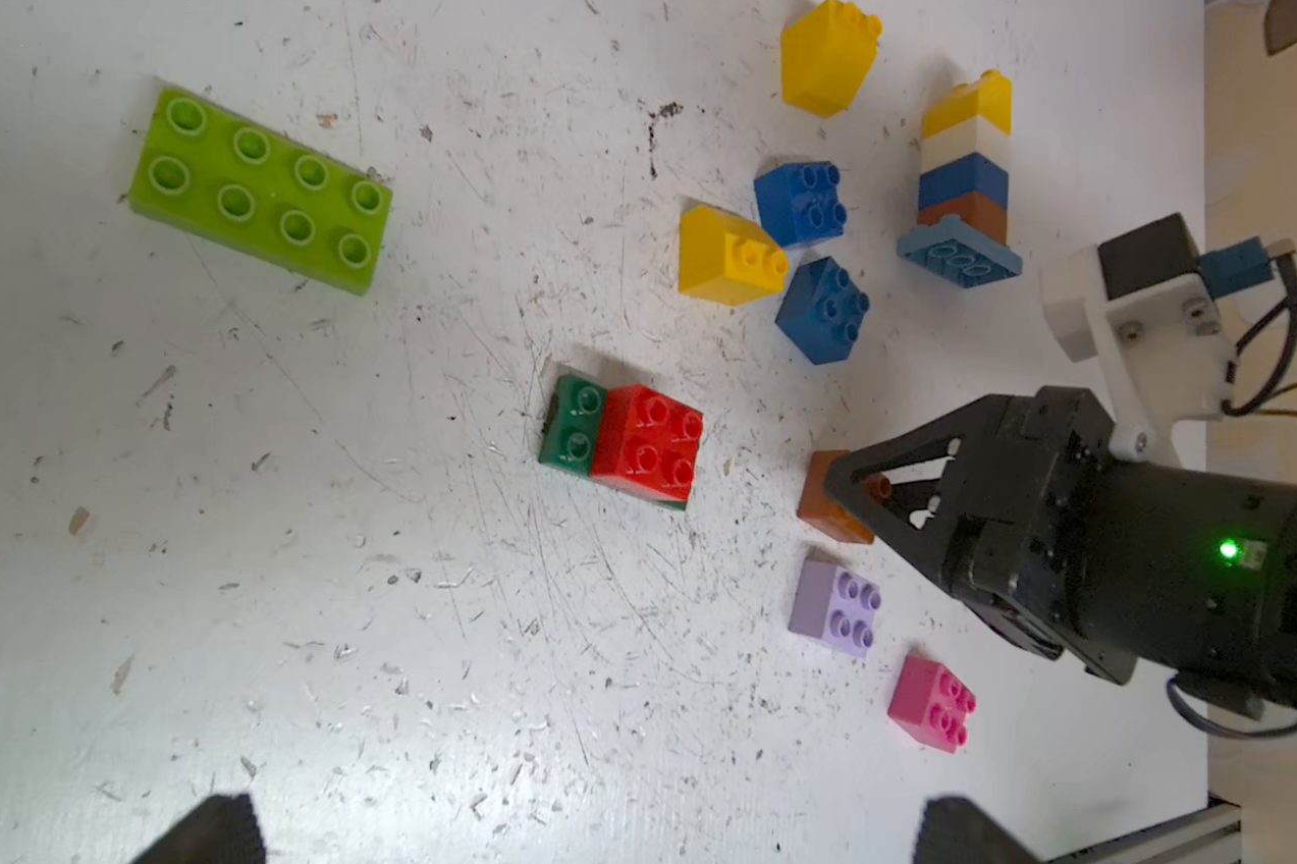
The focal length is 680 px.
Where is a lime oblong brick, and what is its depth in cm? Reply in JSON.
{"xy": [228, 181], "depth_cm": 18.6}
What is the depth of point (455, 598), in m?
0.23
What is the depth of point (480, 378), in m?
0.23
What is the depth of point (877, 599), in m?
0.30
